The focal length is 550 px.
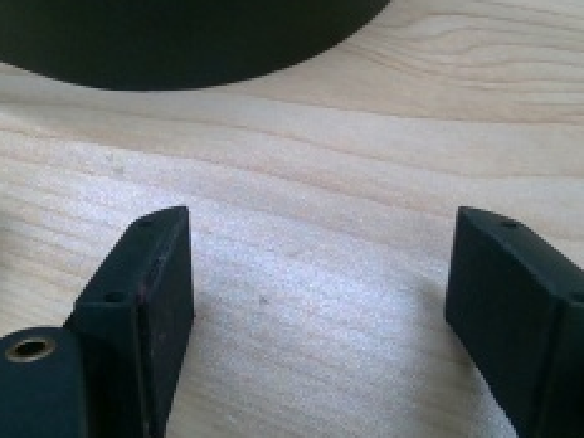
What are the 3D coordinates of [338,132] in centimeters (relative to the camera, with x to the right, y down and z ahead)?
(1.1, -2.1, 13.3)

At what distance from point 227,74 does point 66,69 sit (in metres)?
0.04

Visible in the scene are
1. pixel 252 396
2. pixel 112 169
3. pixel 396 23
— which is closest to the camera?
pixel 252 396

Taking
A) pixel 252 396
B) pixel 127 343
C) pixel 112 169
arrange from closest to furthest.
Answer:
pixel 127 343 < pixel 252 396 < pixel 112 169

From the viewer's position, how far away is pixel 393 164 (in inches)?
5.05

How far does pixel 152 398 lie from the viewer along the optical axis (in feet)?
0.23

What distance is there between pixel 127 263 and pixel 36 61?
8.7cm

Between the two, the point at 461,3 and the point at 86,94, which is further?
the point at 461,3

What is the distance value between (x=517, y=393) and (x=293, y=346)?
44 millimetres

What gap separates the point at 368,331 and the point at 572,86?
8.7cm

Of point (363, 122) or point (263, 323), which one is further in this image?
point (363, 122)

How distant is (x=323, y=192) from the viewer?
0.12m

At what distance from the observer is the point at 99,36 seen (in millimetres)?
122

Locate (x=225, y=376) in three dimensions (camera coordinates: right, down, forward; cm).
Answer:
(-1.3, 3.0, 10.3)

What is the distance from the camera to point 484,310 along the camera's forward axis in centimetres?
8.3

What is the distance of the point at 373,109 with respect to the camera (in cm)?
13.7

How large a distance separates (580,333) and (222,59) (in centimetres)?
9.8

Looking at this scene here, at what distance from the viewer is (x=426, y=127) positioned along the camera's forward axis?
0.441 feet

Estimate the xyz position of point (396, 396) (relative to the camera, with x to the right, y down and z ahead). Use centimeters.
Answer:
(1.9, 3.3, 10.2)

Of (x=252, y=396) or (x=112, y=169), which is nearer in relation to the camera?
(x=252, y=396)

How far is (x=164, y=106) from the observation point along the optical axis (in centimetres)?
13.5

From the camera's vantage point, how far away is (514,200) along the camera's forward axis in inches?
4.91

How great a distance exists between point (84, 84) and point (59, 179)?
1.13 inches
